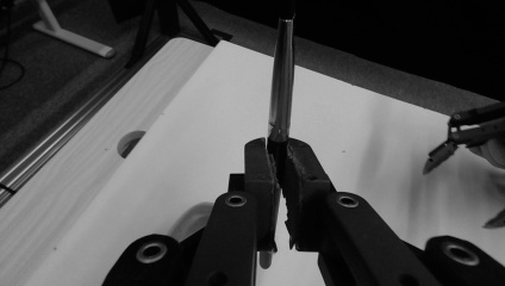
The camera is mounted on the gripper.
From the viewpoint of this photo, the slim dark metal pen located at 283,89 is 94 mm away.
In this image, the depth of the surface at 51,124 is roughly 1121 mm.
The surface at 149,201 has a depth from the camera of 300 mm.
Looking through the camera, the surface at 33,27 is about 1435 mm away.
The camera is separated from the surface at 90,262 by 260 mm.
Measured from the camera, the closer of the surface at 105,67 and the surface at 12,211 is the surface at 12,211.
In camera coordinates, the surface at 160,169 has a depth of 324 mm.
